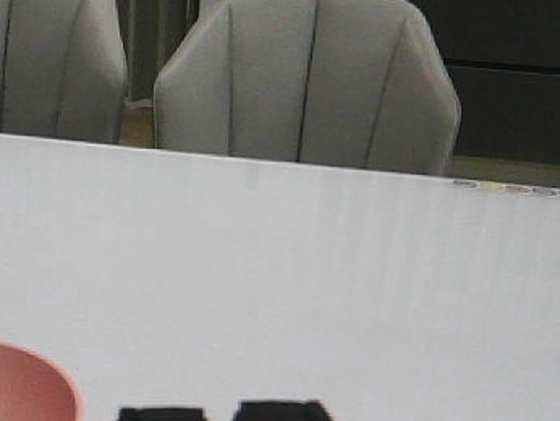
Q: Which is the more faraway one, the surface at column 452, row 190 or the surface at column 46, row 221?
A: The surface at column 452, row 190
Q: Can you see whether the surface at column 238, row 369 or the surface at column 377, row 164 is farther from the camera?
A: The surface at column 377, row 164
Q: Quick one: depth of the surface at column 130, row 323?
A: About 52.7 centimeters
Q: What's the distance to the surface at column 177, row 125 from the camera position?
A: About 124.4 centimeters
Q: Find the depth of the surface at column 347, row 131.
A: About 131.3 centimeters
